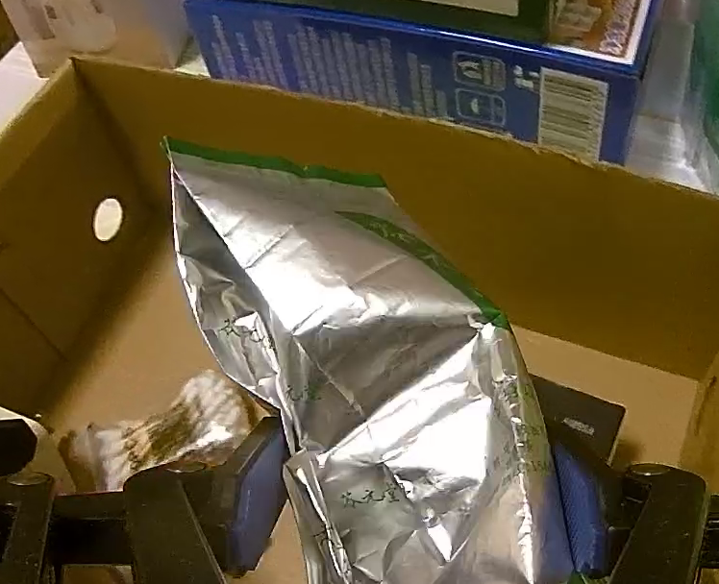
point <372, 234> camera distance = 14.3 cm.
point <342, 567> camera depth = 12.5 cm.
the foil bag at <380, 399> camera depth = 13.2 cm.
